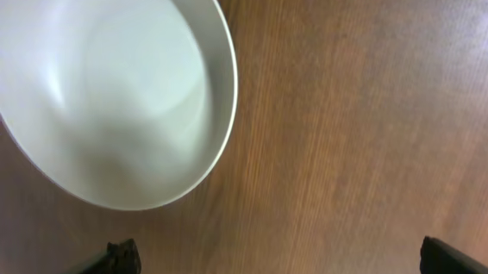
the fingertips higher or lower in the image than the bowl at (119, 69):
lower
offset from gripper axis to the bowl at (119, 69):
left by 136 mm, then up by 35 mm
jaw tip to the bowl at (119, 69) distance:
228 mm
